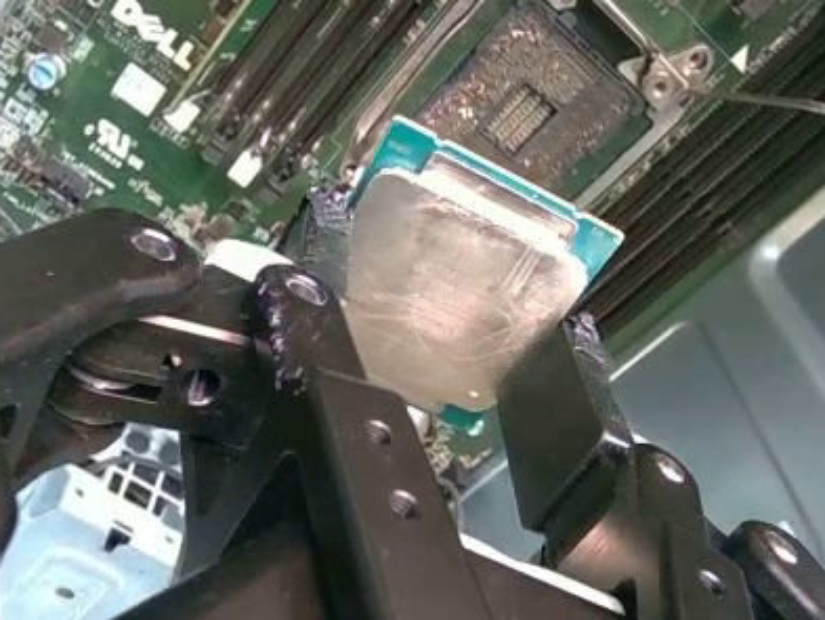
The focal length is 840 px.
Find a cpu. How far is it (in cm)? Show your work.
Location: (454, 282)
Edges: (351, 229), (546, 330)
Size in the image = √((546 - 351)² + (330 - 229)²) = 220 px
True size ≈ 4.0 cm
Distance = focal length × true size / size in the image = 840 × 4.0 / 220 = 15.3 cm
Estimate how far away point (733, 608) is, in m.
0.09
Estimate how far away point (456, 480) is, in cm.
34.1
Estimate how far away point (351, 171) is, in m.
0.27
